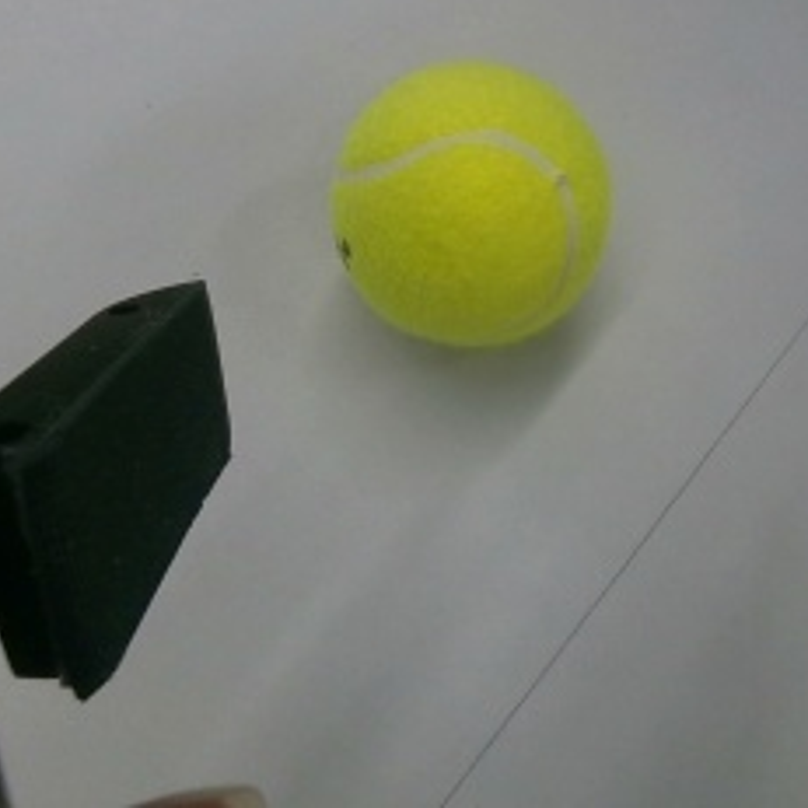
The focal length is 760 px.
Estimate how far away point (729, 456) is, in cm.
20.2
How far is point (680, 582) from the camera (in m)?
0.19
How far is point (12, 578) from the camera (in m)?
0.07
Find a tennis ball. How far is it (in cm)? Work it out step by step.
Pixel: (473, 180)
Edges: (470, 64), (470, 344)
Size in pixels = 344 - 64 = 280 px
Physical size ≈ 6.0 cm
Depth = focal length · physical size / size in pixels = 760 · 6.0 / 280 = 16.3 cm
